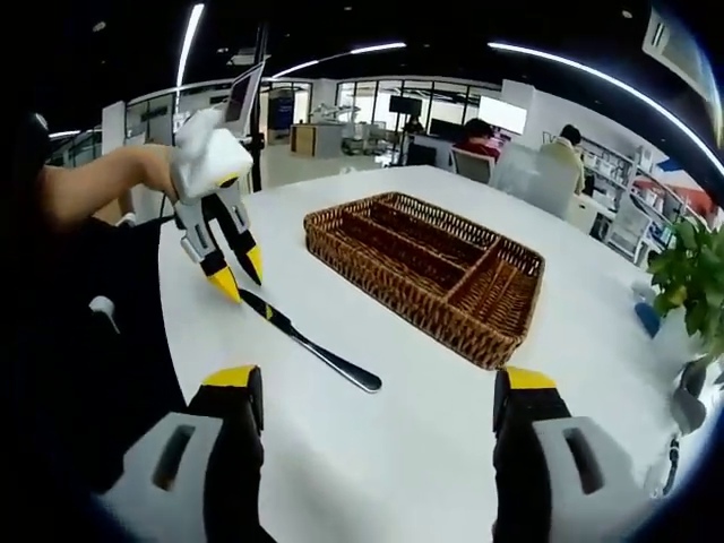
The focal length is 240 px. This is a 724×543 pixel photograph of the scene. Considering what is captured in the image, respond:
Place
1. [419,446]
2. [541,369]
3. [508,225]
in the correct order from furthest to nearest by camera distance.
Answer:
[508,225]
[541,369]
[419,446]

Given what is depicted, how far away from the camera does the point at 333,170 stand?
379.6cm

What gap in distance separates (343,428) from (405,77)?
6.31 meters

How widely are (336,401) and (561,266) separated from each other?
0.59 m

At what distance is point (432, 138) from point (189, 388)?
4.26 metres

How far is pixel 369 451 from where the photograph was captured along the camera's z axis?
151mm

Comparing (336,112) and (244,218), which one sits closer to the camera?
(244,218)

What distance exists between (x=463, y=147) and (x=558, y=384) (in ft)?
6.04

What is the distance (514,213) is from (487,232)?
44.6cm

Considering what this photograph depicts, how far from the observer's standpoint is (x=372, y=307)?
11.74 inches

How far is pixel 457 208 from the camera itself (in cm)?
64.8

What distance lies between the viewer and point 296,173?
11.570 feet

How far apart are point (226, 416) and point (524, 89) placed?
5403 mm

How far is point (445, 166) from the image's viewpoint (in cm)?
362.2

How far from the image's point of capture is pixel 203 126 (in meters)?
0.14

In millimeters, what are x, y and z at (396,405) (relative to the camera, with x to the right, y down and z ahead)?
(19, 129, 191)

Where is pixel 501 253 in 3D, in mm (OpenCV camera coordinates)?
(239, -20, 409)

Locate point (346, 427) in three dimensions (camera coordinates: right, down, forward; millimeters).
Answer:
(-24, 138, 169)

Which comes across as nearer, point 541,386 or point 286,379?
point 541,386

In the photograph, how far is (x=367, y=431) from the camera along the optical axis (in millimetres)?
167

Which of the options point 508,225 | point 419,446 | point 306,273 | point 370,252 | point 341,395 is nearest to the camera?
point 419,446

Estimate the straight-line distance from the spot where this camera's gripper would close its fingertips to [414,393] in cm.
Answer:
10.5

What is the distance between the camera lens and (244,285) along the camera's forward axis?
0.977 ft

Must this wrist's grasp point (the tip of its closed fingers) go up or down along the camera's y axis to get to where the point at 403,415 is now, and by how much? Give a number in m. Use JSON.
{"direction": "down", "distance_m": 0.080}

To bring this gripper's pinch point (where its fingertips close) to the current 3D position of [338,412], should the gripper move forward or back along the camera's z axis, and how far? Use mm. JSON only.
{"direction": "forward", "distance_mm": 52}

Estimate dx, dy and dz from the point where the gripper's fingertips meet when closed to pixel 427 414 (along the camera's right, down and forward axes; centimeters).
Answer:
(3.6, 8.2, 5.7)

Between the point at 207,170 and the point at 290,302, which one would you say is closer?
the point at 207,170
